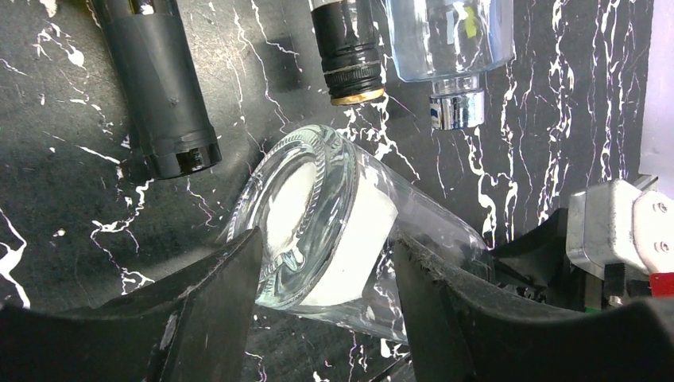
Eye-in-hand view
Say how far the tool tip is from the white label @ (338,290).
2.4 cm
